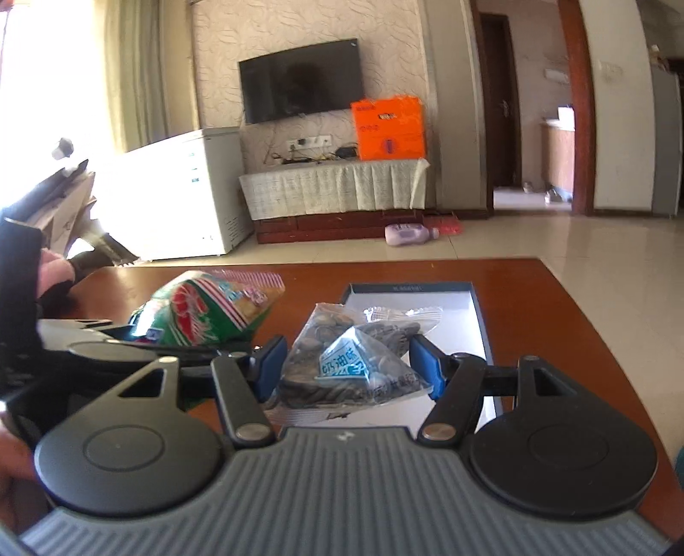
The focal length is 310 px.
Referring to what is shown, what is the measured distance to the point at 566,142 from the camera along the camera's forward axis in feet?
8.08

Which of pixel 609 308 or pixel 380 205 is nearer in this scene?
pixel 609 308

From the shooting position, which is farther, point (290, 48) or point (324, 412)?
point (290, 48)

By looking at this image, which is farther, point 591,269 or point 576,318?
point 591,269

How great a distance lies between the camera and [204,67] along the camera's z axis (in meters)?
2.10

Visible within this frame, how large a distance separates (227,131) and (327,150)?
779 millimetres

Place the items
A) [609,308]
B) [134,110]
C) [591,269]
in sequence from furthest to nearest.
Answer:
[134,110]
[591,269]
[609,308]

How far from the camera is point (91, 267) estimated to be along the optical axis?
1.11 meters

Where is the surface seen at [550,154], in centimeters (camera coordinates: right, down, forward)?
(226.6, -119.4, 287.0)

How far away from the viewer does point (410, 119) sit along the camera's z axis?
67.15 inches

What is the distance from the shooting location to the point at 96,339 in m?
0.12

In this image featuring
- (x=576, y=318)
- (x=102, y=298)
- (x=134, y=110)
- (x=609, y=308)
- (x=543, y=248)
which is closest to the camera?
(x=576, y=318)

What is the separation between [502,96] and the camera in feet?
9.66

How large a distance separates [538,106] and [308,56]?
2712 millimetres

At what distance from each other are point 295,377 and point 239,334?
0.11m

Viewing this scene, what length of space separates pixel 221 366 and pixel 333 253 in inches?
72.77

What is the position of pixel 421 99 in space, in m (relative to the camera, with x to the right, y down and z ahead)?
(0.531, -1.175, 2.053)

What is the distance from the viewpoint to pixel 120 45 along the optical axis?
1.56m

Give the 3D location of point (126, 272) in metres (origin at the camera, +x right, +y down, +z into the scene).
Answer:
(-0.618, 0.034, 0.713)

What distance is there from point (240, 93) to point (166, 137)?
2.699 feet

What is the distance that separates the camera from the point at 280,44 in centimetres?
198.4

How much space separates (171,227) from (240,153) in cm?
77.6

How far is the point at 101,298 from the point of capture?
0.57 meters
